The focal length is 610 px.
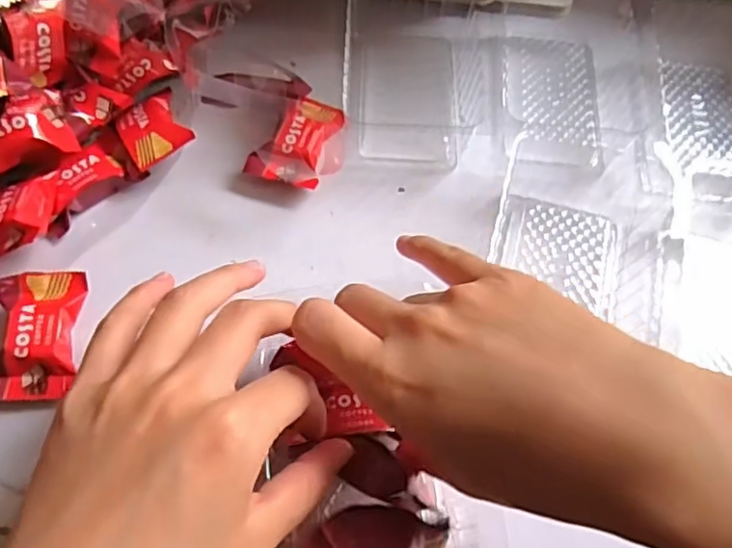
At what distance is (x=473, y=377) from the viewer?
187 millimetres

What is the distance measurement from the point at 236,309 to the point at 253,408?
0.04 meters

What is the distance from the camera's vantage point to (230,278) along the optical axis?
23.6 cm

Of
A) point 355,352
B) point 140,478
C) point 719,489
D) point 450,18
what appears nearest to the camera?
point 719,489

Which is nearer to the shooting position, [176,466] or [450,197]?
[176,466]

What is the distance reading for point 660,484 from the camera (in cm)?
15.8

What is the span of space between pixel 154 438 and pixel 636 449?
5.26 inches

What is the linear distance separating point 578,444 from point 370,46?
0.28 meters

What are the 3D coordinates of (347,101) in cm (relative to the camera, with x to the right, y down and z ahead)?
(-1.0, -9.8, 34.5)

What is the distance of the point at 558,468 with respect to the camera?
0.17 meters

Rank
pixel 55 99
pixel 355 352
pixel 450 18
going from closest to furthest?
1. pixel 355 352
2. pixel 55 99
3. pixel 450 18

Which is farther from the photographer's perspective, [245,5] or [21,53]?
[245,5]

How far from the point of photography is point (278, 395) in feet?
0.66

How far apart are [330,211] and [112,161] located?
0.381ft

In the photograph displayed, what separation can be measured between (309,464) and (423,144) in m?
0.20

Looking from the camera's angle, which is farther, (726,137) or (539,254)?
(726,137)

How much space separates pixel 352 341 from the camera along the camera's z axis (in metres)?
0.20

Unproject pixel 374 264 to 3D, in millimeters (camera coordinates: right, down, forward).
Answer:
(4, -5, 306)

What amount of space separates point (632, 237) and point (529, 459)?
0.617ft

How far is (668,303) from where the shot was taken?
12.07 inches

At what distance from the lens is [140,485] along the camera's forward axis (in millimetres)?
175

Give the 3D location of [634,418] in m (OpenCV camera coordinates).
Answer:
(0.070, 0.038, 0.164)

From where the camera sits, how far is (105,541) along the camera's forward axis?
0.17m
